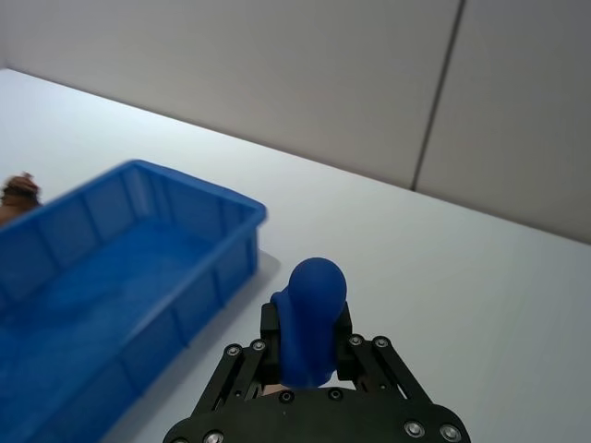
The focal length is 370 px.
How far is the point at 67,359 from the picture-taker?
0.283 meters

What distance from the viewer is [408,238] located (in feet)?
1.339

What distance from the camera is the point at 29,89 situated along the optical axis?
0.716 metres

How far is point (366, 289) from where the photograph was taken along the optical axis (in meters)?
0.351

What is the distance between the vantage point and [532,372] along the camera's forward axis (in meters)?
0.286

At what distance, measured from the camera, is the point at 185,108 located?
622mm

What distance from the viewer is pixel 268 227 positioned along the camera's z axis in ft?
1.374

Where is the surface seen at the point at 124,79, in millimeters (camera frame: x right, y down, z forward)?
(-309, -259, 658)

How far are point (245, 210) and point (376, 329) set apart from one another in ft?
0.515

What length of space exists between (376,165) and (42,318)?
41.4 cm

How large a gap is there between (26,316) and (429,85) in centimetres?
46.4

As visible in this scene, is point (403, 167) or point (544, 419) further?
point (403, 167)

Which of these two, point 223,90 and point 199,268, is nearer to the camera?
point 199,268

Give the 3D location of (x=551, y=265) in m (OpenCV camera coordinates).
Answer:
(0.272, 0.046, 0.379)

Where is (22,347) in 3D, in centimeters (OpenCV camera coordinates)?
(-21.9, 10.1, 29.0)

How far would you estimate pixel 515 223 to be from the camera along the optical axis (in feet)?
1.413

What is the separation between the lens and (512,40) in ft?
1.148

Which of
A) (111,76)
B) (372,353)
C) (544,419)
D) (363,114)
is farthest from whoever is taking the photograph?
(111,76)

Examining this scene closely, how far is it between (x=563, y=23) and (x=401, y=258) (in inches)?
10.24

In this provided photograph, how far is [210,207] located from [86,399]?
19.4 centimetres

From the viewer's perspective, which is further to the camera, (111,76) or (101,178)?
(111,76)

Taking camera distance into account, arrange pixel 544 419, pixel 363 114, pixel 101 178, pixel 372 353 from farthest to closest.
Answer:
1. pixel 363 114
2. pixel 101 178
3. pixel 544 419
4. pixel 372 353

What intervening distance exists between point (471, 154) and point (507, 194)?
0.064 m
